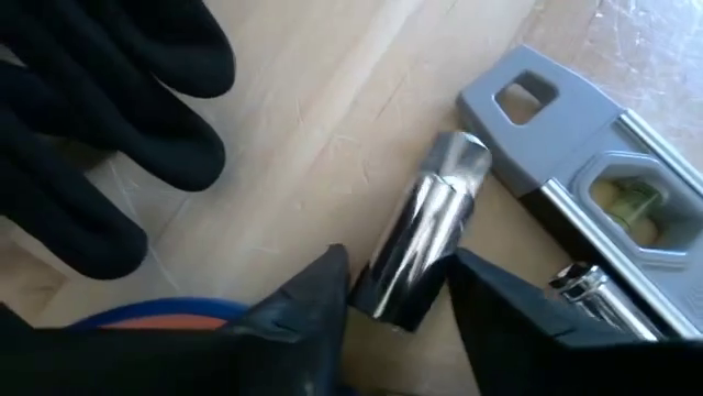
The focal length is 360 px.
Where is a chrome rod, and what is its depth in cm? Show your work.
Pixel: (423, 238)
Opposite edges: (379, 319), (478, 139)
Size in the image = √((478 − 379)² + (319 − 139)²) = 205 px
Actual size ≈ 5.9 cm
Depth = focal length × actual size ÷ size in the image = 360 × 5.9 ÷ 205 = 10.4 cm
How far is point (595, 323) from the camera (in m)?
0.06
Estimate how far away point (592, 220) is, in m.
0.10
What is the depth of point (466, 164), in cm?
10.0
